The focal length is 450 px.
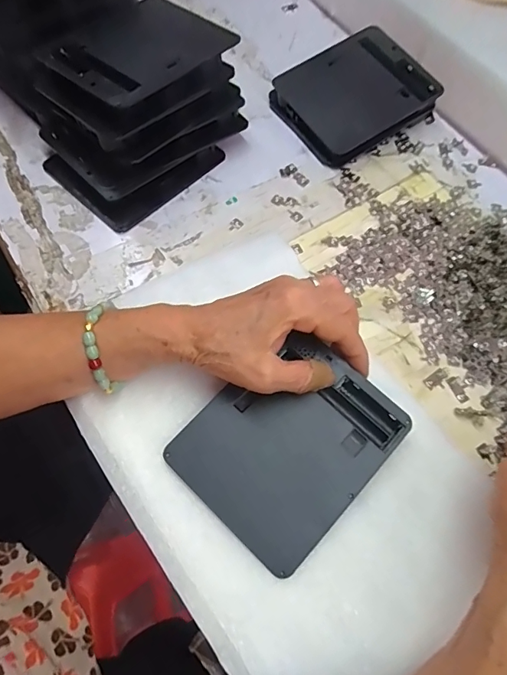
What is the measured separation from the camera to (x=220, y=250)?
0.382 m

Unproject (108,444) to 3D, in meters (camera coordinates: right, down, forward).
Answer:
(-0.098, 0.072, 0.304)

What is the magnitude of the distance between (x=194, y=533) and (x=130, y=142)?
293mm

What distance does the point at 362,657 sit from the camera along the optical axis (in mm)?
252

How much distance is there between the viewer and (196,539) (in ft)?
0.943

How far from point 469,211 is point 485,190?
35 millimetres

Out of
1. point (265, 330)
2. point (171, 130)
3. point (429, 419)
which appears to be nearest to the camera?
point (265, 330)

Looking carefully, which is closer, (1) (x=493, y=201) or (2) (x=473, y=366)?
(2) (x=473, y=366)

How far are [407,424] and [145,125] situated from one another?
0.295 m

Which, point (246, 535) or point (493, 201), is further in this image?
point (493, 201)

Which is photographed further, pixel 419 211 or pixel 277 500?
pixel 419 211

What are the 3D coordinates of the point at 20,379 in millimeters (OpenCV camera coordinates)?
(-148, 27, 285)

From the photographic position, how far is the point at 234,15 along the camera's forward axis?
20.86 inches

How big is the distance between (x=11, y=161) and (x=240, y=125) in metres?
0.212

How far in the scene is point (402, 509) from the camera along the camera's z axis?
0.293 m

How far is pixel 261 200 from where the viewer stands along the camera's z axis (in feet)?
1.357

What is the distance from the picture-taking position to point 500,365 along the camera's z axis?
34.0 centimetres

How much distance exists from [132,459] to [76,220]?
21.8 cm

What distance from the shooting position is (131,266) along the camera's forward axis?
373 millimetres

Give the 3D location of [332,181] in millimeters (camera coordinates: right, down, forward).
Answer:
(75, -148, 428)

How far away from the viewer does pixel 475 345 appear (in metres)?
0.348

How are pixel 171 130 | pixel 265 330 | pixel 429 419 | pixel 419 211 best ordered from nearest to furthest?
pixel 265 330, pixel 429 419, pixel 171 130, pixel 419 211

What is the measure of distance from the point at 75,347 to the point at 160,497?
0.111 meters
